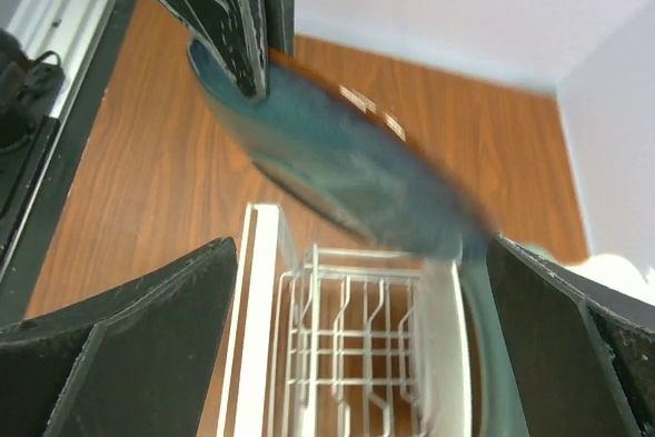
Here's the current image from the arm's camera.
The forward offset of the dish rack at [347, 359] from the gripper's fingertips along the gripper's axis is 8.4 cm.
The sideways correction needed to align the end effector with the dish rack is 1.8 cm left.
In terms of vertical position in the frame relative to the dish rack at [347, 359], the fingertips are further up.
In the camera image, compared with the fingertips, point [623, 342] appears lower.
